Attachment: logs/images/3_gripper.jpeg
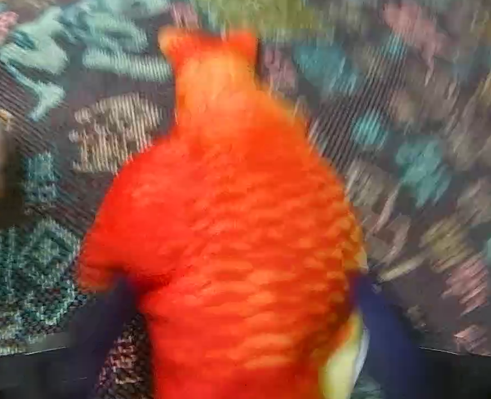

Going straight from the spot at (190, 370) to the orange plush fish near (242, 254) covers 3.7 cm.
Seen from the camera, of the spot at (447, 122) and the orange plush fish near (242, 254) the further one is the spot at (447, 122).
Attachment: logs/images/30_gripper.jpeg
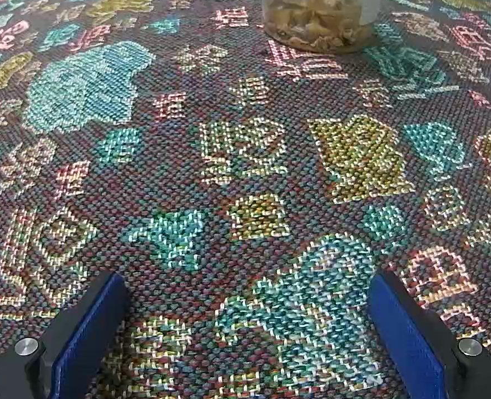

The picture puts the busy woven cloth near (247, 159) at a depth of 15.4 cm.
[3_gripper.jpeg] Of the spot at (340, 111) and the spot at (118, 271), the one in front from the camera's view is the spot at (118, 271).
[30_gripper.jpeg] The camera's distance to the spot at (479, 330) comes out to 10.3 cm.
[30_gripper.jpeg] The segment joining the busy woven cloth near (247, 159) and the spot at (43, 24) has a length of 27.8 cm.
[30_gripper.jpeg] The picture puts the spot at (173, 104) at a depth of 17.6 cm.
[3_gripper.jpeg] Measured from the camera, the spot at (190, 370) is 8.9 cm away.
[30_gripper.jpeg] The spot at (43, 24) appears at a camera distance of 26.6 cm.
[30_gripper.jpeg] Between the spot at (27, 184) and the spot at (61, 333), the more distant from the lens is the spot at (27, 184).
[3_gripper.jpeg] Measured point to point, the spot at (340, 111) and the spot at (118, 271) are 14.2 cm apart.
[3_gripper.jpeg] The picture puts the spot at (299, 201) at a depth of 11.0 cm.
